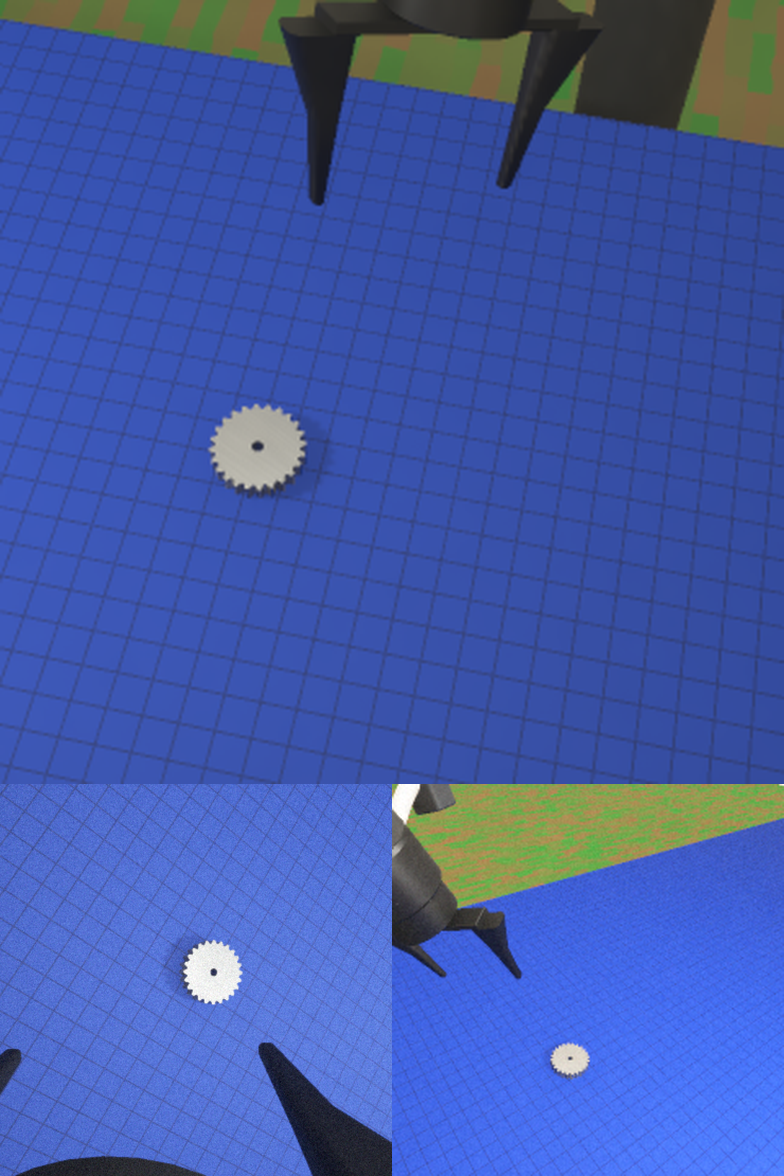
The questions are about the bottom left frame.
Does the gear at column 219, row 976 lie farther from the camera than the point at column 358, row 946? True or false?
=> False
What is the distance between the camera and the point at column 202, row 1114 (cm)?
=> Looks like 32 centimetres.
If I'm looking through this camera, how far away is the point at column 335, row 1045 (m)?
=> The point at column 335, row 1045 sits about 0.37 metres away.
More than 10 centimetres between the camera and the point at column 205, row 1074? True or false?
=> True
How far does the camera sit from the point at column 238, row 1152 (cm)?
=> I'd say 33 centimetres.
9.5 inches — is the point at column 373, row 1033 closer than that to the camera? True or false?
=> False
